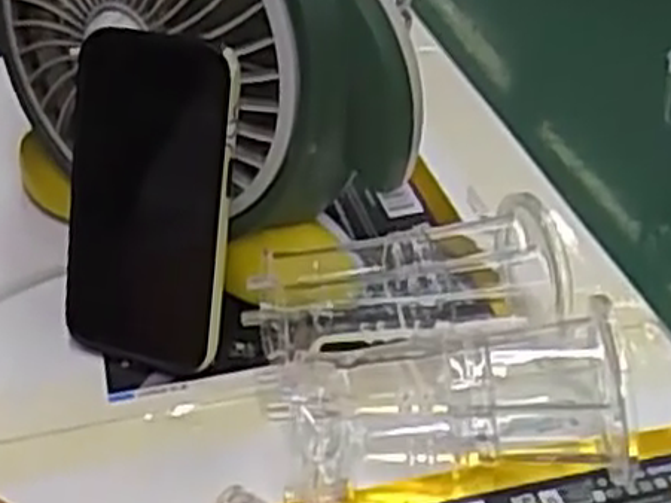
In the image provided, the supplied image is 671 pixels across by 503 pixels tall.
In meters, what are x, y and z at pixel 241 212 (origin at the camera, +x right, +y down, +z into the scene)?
(-0.045, -0.019, 0.495)

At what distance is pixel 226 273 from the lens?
1.698ft

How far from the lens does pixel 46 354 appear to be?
0.492m

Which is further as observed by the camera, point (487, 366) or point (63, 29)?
point (63, 29)

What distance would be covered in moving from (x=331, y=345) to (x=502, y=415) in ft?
0.245

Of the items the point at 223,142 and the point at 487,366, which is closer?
the point at 487,366

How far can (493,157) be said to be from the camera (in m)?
0.635

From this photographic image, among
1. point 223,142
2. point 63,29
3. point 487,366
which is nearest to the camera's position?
point 487,366

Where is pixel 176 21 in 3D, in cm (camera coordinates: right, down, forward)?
(-7.1, -10.2, 45.6)

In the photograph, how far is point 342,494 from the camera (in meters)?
0.425

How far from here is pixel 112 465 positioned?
44.8 centimetres

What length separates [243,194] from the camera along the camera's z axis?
1.586 feet

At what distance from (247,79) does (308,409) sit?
144mm

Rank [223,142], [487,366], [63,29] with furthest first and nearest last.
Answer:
[63,29] → [223,142] → [487,366]

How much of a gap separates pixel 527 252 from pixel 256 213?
0.124 meters

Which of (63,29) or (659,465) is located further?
(63,29)

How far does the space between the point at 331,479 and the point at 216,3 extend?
20.2cm

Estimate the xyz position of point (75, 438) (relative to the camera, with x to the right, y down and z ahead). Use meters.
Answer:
(-0.114, 0.081, 0.456)

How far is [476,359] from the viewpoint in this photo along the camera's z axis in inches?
16.57

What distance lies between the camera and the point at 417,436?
44.3cm

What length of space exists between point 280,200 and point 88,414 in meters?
0.131

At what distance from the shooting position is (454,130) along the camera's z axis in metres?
0.665

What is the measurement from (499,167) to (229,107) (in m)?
0.227
